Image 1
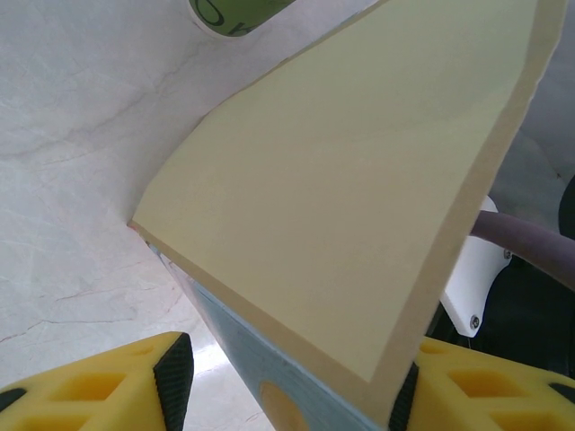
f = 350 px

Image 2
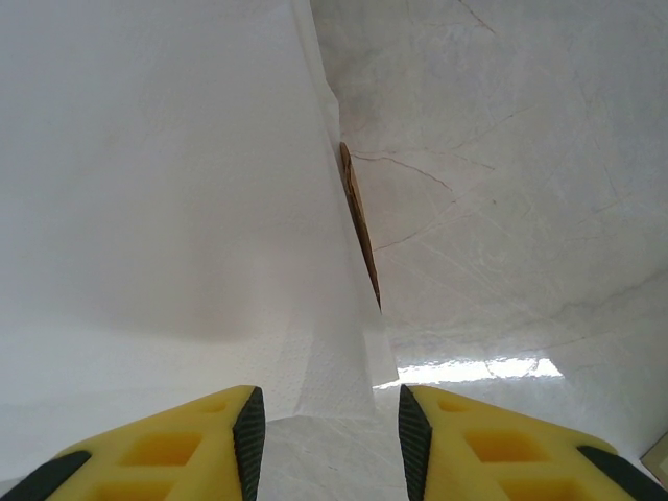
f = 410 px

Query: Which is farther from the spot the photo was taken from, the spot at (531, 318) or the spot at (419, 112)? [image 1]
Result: The spot at (531, 318) is the more distant one.
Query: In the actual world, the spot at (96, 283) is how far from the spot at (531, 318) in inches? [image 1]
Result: About 10.6 inches, straight-line.
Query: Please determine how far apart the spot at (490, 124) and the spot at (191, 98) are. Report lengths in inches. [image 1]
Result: Around 10.3 inches.
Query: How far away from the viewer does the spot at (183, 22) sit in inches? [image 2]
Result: 5.3 inches from the camera.
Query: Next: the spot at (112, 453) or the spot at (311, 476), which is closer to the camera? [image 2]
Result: The spot at (112, 453) is nearer the lens.
